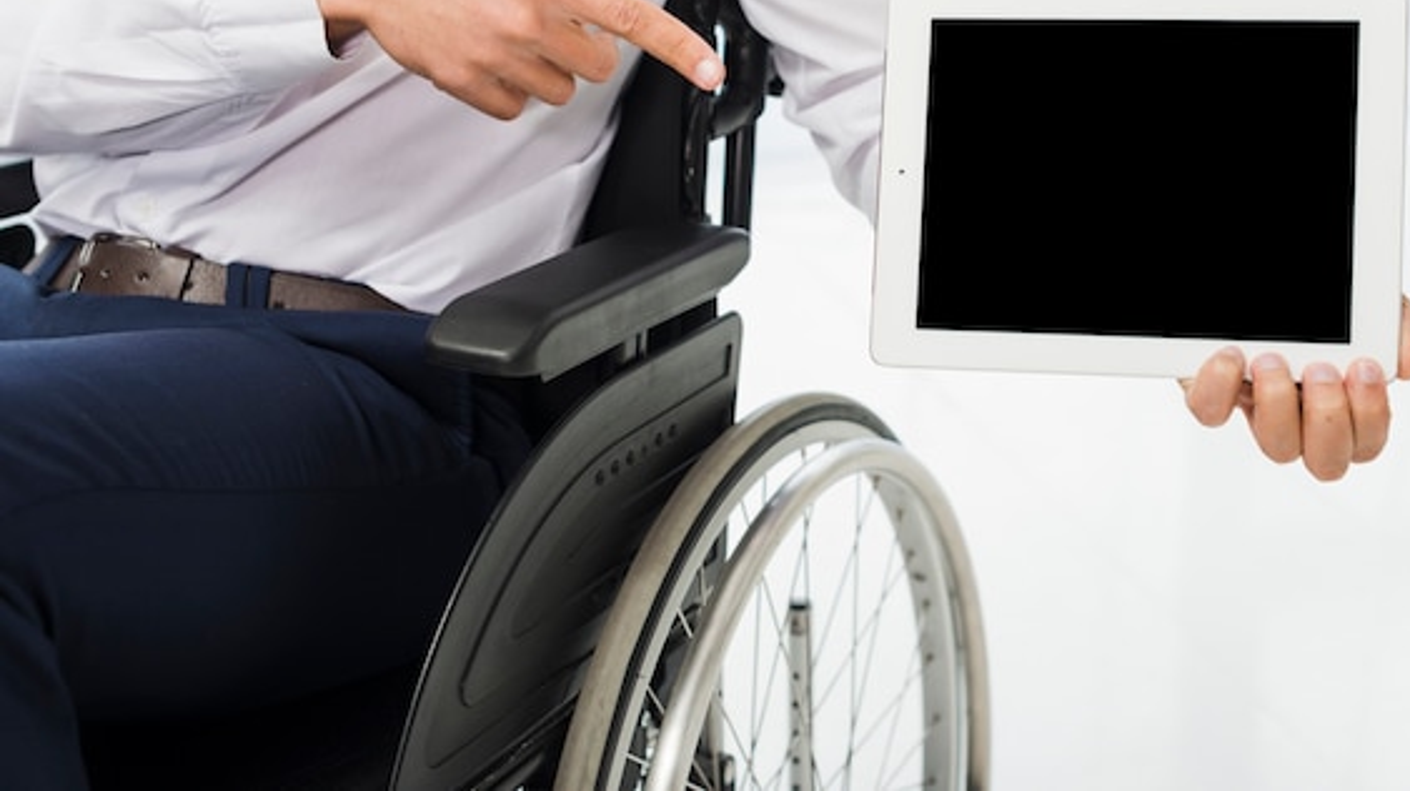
Along the camera's viewing axis, the belt buckle at x=93, y=246 is 1.79 m out.
The distance from the camera to the wheelchair armrest at x=587, y=299 is 1.52 m.
Comparing the surface at x=1178, y=38 and the brown leather belt at x=194, y=279, the more distant object is the brown leather belt at x=194, y=279.
The estimated distance from the brown leather belt at x=194, y=279 to the wheelchair armrest at x=587, y=299 is 0.35 m.
The photo places the white tablet bezel at x=1138, y=6 at a depth of 1.50 m.
The z-distance from the camera to the surface at x=113, y=424 is 1.53 m.
The distance from the camera to the surface at x=214, y=599 comes out to 1.55 m.
